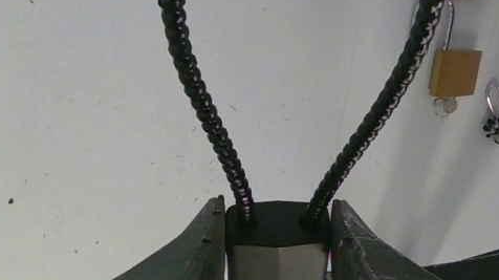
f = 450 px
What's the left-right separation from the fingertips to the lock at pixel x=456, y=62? It's 7.2 inches to the right.
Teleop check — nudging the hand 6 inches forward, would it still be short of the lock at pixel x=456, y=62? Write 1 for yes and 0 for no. 1
